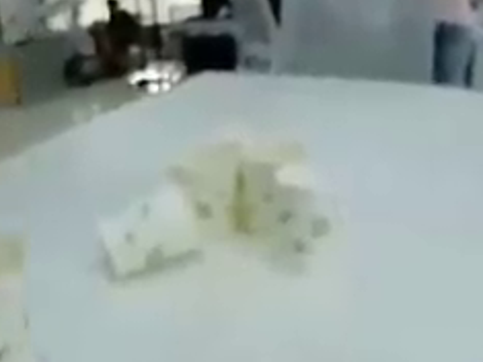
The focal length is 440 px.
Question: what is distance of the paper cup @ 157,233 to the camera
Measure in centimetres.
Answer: 37.2 cm

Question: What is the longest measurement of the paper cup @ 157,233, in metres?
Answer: 0.085 m

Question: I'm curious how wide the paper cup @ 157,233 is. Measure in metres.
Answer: 0.060 m

